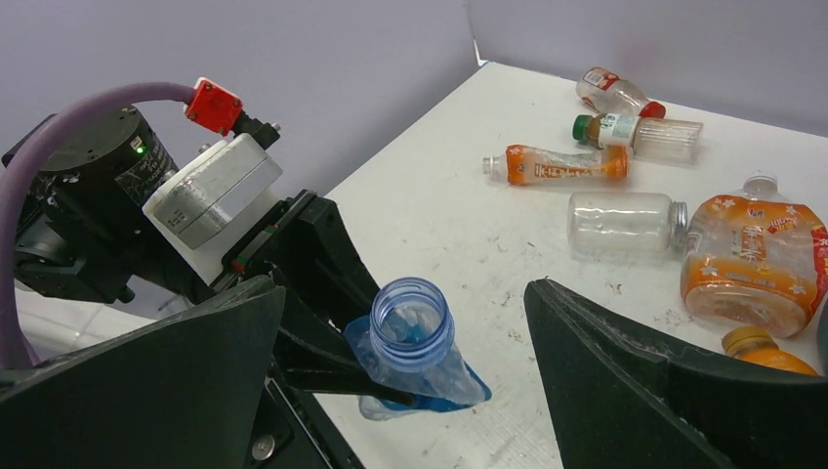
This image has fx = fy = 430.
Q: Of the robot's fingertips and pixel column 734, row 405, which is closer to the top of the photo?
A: The robot's fingertips
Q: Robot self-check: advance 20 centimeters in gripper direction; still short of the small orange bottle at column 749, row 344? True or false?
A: False
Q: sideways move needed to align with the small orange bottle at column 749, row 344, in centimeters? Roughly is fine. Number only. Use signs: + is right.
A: 32
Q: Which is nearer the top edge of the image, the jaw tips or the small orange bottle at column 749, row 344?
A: The jaw tips
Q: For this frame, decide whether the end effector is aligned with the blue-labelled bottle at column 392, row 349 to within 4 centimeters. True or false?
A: False
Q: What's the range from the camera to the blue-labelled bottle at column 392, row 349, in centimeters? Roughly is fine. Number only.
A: 21
